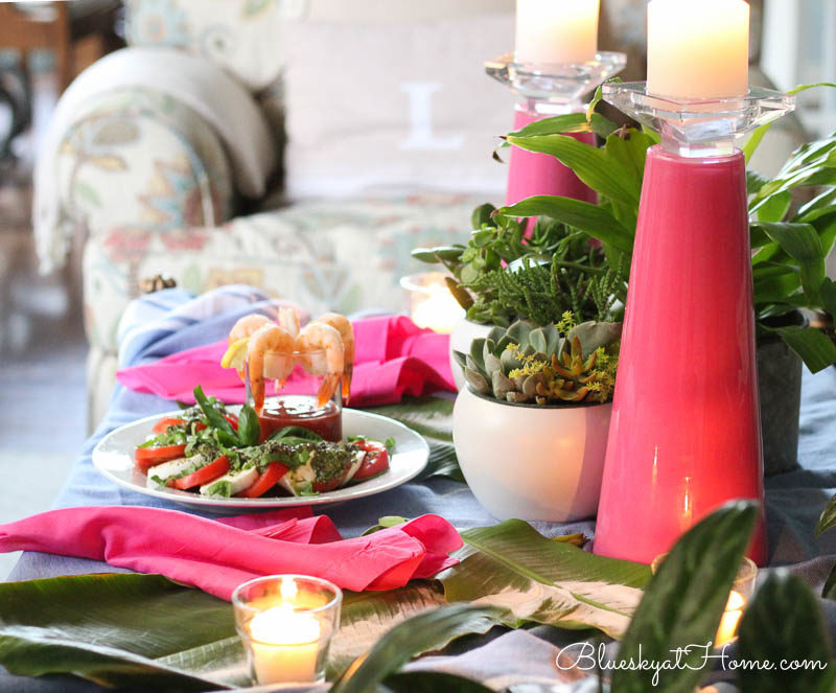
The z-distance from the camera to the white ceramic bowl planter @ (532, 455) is 1.23 m.
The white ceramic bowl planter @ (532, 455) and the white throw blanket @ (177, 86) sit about 1.68 m from each other.
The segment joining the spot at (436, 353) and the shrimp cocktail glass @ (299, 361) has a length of 0.30 m.
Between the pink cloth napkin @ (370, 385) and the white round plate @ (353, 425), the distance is 0.10 m.
